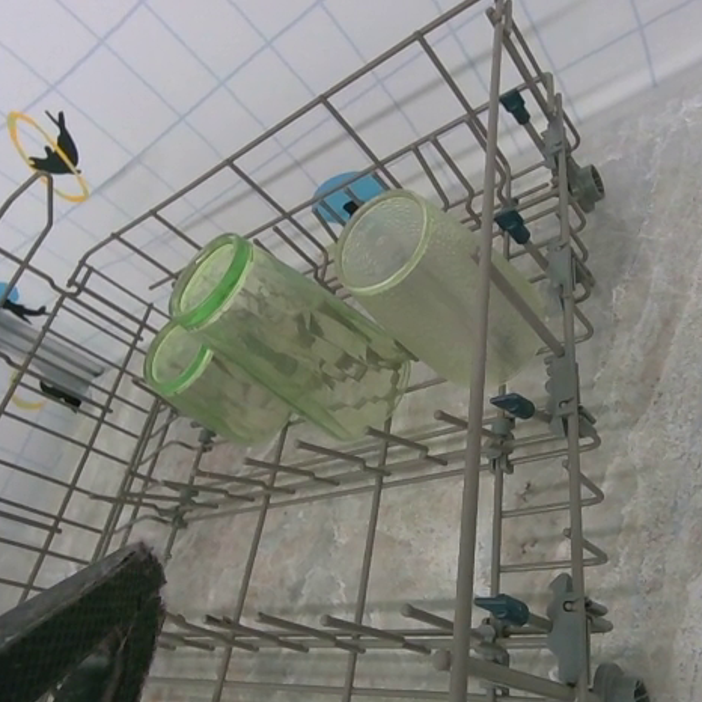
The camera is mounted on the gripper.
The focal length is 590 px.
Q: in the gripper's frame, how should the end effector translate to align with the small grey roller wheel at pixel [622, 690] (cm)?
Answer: 7.7 centimetres to the right, 15.9 centimetres down.
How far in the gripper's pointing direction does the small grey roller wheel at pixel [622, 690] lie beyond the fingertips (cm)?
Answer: Around 9.0 centimetres.
